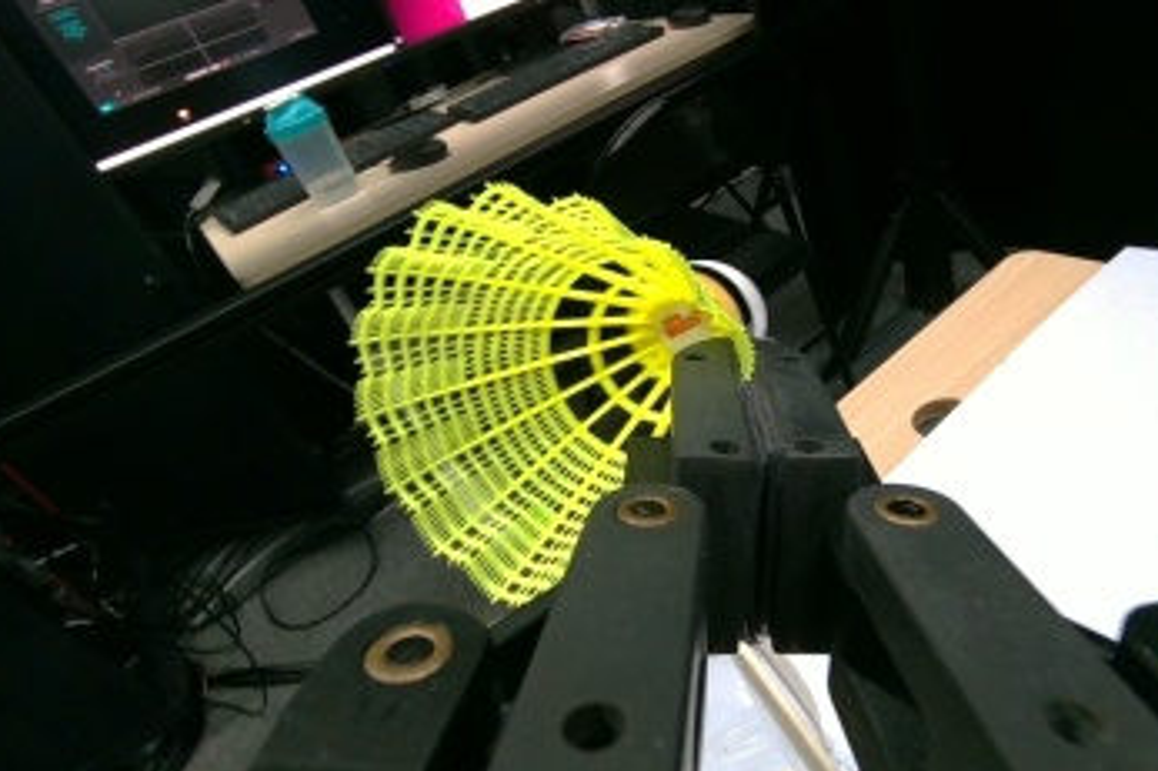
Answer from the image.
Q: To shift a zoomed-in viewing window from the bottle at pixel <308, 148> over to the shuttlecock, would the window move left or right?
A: right
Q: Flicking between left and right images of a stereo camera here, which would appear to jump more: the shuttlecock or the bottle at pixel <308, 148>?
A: the shuttlecock
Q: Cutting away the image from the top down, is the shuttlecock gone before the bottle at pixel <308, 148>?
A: no
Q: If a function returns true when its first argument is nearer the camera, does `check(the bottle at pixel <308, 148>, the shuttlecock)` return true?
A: no
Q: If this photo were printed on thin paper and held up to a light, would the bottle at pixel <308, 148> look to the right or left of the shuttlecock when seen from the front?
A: left
